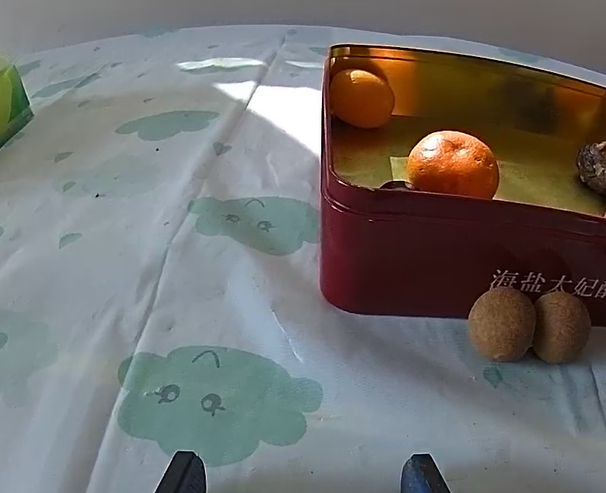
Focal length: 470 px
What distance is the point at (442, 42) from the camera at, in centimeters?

Approx. 46 cm.

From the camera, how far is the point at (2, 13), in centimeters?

Approx. 61 cm.

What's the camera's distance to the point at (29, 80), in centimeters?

Approx. 43 cm.

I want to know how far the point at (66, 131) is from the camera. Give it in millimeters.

Approx. 307 mm.

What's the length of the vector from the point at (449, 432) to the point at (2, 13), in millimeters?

Approx. 873 mm.

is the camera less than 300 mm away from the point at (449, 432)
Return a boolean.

True

